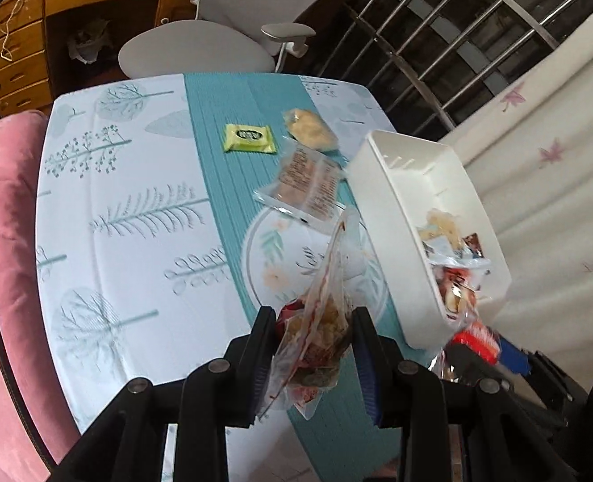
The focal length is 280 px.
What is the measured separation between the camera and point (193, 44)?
0.689 meters

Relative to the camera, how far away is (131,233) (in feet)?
0.863

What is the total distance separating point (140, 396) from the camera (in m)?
0.063

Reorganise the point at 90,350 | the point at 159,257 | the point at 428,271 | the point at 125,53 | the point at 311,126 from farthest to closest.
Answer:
1. the point at 125,53
2. the point at 311,126
3. the point at 428,271
4. the point at 159,257
5. the point at 90,350

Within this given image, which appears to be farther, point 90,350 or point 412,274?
point 412,274

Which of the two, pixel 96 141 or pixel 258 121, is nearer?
pixel 96 141

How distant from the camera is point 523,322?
39.4 centimetres

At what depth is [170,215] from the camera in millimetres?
290

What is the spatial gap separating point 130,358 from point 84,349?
5.3 cm

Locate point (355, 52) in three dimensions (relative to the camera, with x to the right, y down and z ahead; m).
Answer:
(0.195, -0.650, 0.774)

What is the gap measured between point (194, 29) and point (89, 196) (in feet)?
2.797

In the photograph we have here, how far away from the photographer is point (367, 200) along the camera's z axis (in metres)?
0.377

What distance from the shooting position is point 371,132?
0.351 m

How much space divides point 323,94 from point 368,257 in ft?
1.128

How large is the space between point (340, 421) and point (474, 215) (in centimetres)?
42.4

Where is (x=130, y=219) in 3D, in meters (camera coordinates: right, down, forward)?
(-0.186, -0.025, 0.268)

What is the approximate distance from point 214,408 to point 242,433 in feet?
0.748

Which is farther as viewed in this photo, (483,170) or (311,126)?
(483,170)

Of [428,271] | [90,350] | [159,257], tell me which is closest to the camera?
[90,350]

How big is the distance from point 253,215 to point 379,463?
1.200 feet

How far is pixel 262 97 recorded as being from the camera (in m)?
0.424

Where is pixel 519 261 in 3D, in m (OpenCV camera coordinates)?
(0.417, 0.037, 0.392)

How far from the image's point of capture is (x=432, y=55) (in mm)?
567
